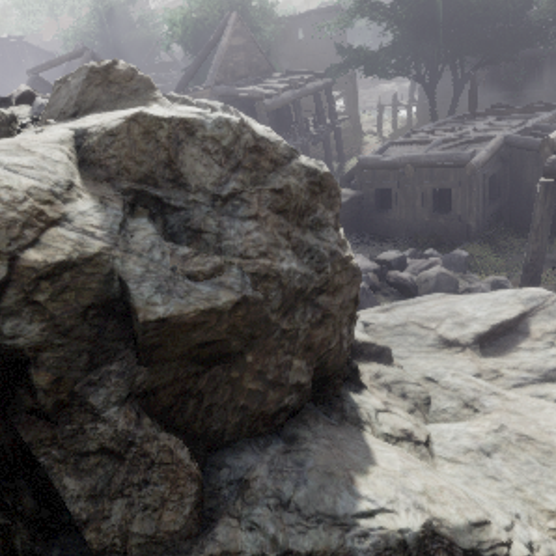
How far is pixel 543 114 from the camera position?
84.8 ft

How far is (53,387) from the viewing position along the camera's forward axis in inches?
186

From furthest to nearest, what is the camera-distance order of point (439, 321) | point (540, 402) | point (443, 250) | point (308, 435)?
point (443, 250)
point (439, 321)
point (540, 402)
point (308, 435)

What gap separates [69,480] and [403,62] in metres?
37.0

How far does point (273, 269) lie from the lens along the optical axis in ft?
20.4

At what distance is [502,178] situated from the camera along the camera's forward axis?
23.0 m

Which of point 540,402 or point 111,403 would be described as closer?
point 111,403

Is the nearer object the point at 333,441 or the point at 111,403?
the point at 111,403

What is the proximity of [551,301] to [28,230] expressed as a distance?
434 inches

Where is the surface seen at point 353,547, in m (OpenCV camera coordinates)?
(0.65, 2.38, 5.10)

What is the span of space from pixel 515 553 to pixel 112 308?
4.50 meters

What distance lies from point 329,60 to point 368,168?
29.4 meters

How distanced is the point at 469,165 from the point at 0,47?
6346cm

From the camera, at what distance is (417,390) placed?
10.0m

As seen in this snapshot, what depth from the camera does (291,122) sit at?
122 feet

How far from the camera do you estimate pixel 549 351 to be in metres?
11.6

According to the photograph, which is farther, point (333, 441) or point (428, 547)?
point (333, 441)

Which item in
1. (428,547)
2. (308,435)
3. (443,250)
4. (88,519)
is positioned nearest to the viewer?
(88,519)

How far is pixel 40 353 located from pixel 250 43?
30.9 metres

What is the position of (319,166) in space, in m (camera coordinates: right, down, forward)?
(0.44, -1.24, 7.20)

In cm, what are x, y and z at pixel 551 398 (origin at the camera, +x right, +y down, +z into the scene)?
(455, 210, 1048)

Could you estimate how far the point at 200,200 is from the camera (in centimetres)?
625

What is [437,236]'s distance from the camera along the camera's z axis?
22.8m
